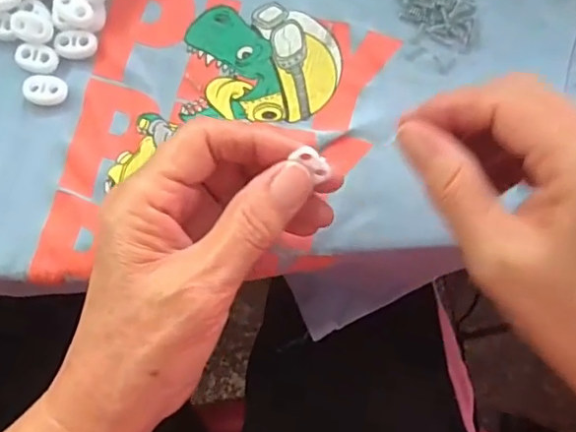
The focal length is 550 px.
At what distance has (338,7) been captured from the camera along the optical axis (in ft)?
0.987

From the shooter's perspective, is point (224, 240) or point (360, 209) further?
point (360, 209)

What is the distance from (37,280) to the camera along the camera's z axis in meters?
0.280

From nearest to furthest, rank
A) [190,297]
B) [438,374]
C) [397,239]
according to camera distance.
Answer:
1. [190,297]
2. [397,239]
3. [438,374]

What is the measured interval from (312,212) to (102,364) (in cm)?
10.3

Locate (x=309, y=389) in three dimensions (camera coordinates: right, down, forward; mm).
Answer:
(16, 128, 415)

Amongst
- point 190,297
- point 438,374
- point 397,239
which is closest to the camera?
point 190,297

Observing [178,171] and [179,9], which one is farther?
[179,9]

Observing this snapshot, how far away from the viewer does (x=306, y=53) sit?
0.296 meters

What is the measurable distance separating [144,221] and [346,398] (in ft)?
0.853

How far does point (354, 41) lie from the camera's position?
300mm

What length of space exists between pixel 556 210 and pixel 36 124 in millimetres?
250

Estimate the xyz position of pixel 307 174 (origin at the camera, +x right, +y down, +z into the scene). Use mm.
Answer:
(8, -16, 217)

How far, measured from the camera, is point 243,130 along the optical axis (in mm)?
215

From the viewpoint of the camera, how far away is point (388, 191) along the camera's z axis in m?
0.288

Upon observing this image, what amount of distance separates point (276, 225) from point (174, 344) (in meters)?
0.057

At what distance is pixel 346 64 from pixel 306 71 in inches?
0.87

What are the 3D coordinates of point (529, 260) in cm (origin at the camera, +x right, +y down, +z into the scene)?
(8.6, 1.6, 19.8)

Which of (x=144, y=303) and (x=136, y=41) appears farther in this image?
(x=136, y=41)

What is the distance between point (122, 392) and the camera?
0.198 meters

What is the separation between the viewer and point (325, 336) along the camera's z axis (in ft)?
1.375

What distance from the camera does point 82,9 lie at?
285 mm

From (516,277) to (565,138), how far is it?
0.052 meters
